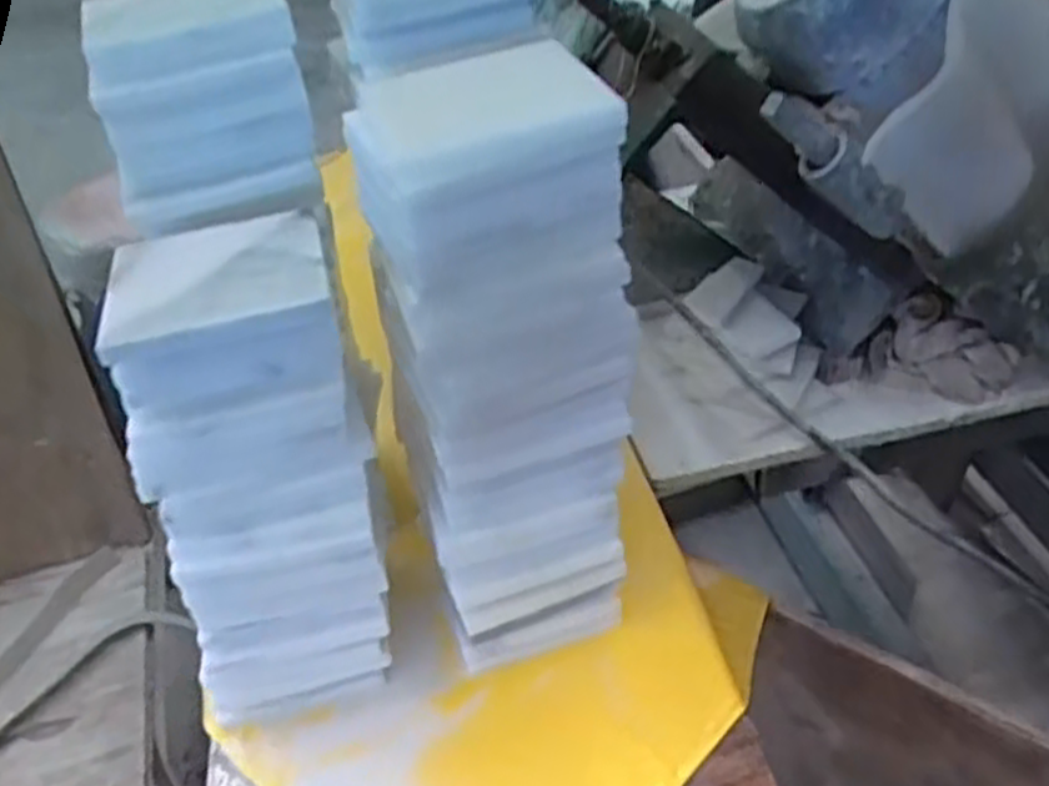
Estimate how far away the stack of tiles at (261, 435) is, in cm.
52.0
